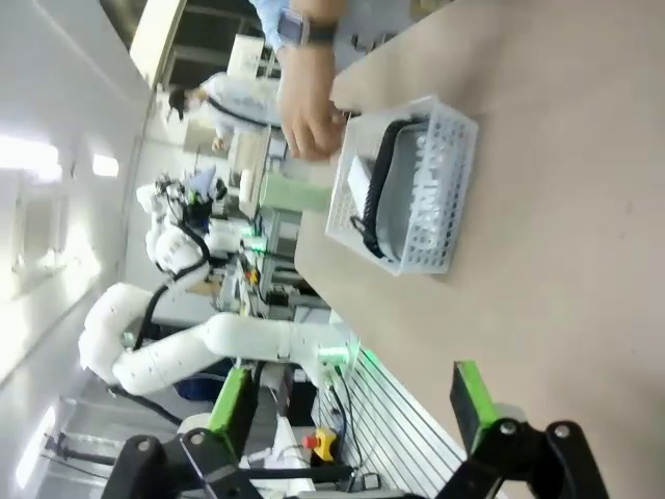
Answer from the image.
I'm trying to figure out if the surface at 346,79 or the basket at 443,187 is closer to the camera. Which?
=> the basket at 443,187
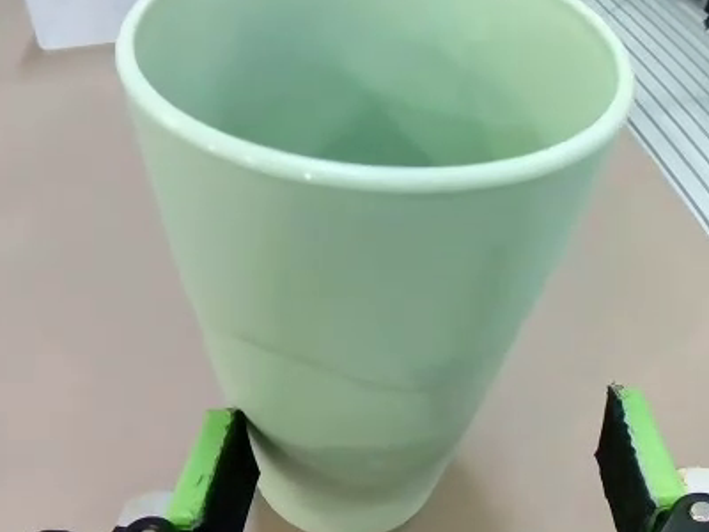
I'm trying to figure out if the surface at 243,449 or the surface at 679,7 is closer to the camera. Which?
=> the surface at 243,449
